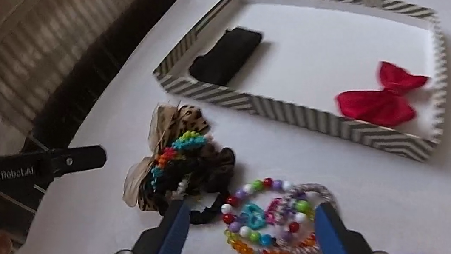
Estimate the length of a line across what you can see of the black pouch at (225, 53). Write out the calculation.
True span ≈ 4.3 cm
Edge pixels: (215, 44), (241, 67)
Span in pixels = √((241 - 215)² + (67 - 44)²) = 35 px
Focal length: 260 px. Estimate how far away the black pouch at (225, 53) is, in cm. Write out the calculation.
Distance from the camera = focal length · true span / span in pixels = 260 · 4.3 / 35 = 31.9 cm
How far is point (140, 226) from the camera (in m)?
0.240
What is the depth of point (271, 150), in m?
0.249
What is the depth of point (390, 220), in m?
0.185
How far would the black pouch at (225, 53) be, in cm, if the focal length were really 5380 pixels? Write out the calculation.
Distance from the camera = focal length · true span / span in pixels = 5380 · 4.3 / 35 = 661.0 cm
